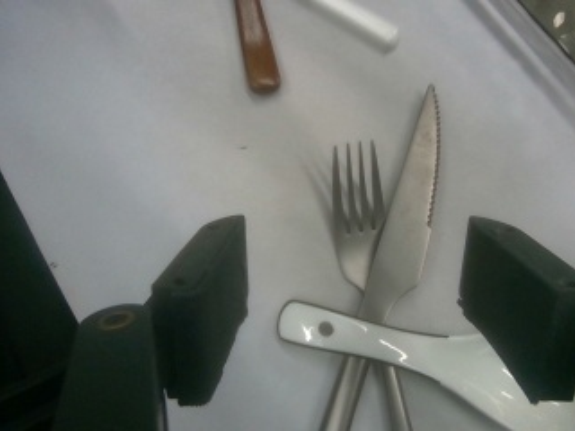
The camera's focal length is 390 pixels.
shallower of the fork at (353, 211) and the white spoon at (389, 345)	white spoon
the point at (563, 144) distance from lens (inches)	7.2
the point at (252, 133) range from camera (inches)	7.4
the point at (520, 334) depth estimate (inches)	2.9
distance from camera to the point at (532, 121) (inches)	7.3
